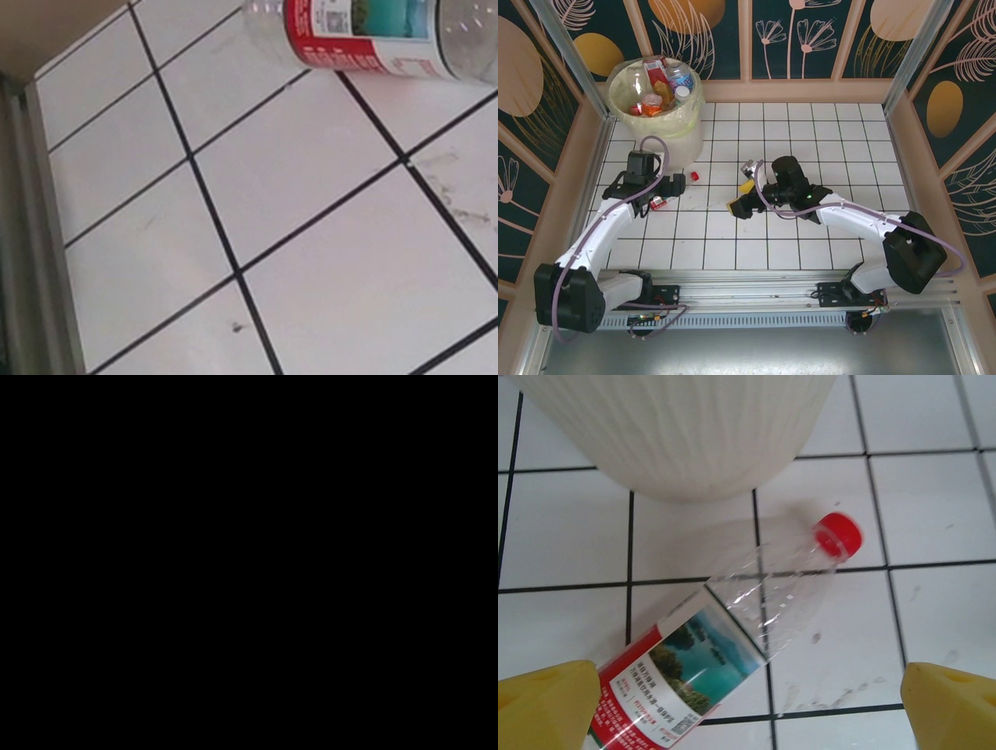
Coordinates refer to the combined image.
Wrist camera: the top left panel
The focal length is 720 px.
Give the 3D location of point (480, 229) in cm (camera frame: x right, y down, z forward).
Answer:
(9.9, 1.8, 29.8)

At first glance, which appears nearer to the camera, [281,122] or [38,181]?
[281,122]

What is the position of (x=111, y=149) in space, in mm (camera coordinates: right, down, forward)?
(-90, -25, 483)

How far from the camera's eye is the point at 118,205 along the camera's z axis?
1.455 feet

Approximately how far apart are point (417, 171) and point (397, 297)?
2.58 inches

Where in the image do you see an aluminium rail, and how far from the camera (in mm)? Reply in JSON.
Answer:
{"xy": [33, 315], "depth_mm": 424}

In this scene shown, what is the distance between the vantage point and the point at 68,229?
0.458m

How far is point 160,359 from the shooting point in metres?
0.355

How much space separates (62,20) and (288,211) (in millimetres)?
380

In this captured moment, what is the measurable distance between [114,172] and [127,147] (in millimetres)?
20

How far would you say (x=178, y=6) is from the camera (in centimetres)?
54.0

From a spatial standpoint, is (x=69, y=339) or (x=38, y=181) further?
(x=38, y=181)

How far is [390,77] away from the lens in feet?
1.240

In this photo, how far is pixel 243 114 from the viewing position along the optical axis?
1.400ft

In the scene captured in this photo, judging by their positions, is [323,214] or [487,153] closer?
[487,153]

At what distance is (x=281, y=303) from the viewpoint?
1.095 feet

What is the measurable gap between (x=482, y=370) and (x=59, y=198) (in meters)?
0.312

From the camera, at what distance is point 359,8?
1.092 feet
